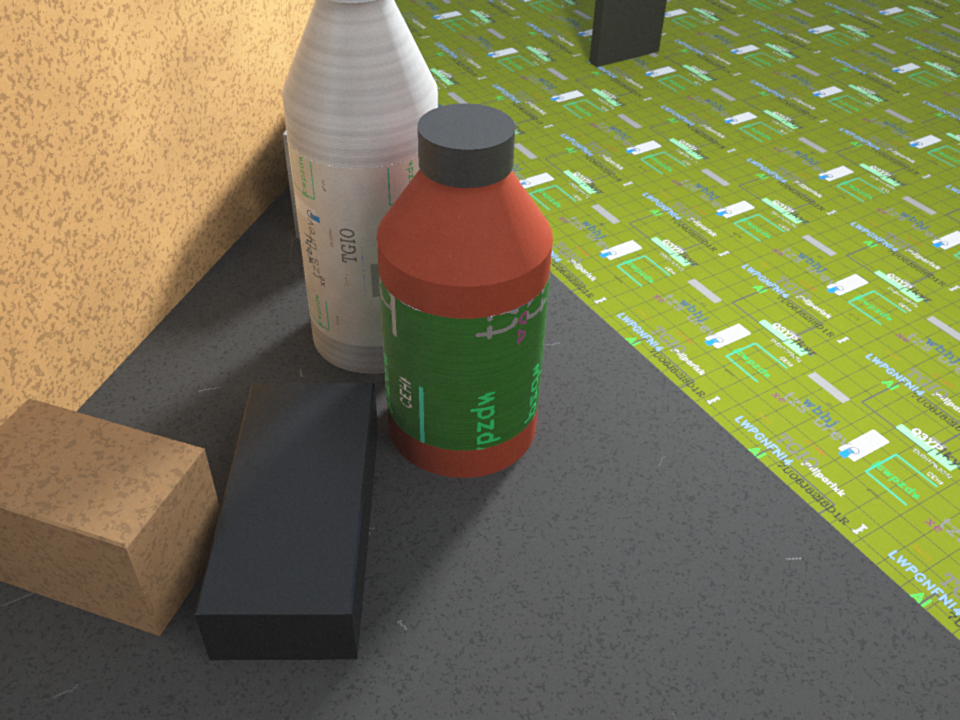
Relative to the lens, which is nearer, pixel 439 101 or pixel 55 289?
pixel 55 289

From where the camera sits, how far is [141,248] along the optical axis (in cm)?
38.3

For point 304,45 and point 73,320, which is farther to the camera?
point 73,320

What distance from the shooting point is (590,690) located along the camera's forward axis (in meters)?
0.28

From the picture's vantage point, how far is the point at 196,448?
28.9 cm

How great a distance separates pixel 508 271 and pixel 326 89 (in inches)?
3.56

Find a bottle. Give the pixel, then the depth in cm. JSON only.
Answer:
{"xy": [463, 298], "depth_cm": 28.7}

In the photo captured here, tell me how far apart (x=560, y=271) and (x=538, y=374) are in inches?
47.88

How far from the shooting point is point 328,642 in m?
0.28

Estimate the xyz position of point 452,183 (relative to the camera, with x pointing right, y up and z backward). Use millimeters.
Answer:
(-8, 53, -277)

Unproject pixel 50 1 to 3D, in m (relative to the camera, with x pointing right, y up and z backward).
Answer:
(-0.143, 0.119, -0.304)

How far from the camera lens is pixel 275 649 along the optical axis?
0.28 m

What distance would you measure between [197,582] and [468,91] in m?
1.86

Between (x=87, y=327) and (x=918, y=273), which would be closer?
(x=87, y=327)

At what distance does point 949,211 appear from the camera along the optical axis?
170.7cm

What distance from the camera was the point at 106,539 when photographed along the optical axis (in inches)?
10.31

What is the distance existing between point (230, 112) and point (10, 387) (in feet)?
0.55

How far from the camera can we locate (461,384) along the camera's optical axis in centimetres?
31.2
